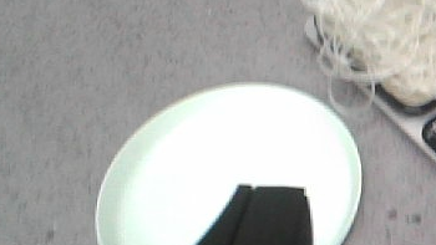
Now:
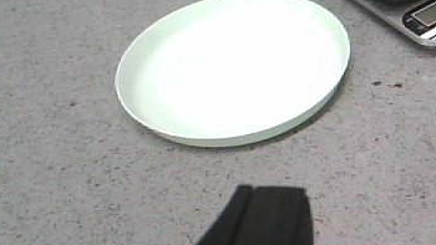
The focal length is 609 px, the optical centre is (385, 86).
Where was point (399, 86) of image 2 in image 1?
[417, 220]
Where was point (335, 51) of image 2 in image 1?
[345, 176]
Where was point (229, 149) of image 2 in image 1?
out of view
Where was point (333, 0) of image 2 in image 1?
[342, 86]
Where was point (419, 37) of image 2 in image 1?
out of view
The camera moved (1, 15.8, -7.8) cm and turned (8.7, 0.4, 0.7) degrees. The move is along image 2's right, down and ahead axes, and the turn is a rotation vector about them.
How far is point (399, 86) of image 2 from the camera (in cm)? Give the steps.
In image 1: (417, 220)
Lens distortion: small
Without the rotation = (417, 220) rotated by (-8.7, -0.4, -0.7) degrees = (416, 321)
Parallax in y = 321 - 86 = 235 px
Pixels from centre = 321 - 86 = 235 px
Depth = (focal length * move down - pixels from centre * move ahead) / parallax = (609 * 15.8 - 235 * (-7.8)) / 235 = (9622.2 - (-1833)) / 235 = 11455.2 / 235 = 48.7 cm
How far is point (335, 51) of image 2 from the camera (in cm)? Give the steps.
In image 1: (345, 176)
Lens distortion: small
Without the rotation = (345, 176) rotated by (-8.7, -0.4, -0.7) degrees = (341, 274)
Parallax in y = 274 - 51 = 223 px
Pixels from centre = 274 - 86 = 188 px
Depth = (focal length * move down - pixels from centre * move ahead) / parallax = (609 * 15.8 - 188 * (-7.8)) / 223 = (9622.2 - (-1466.4)) / 223 = 11088.6 / 223 = 49.7 cm
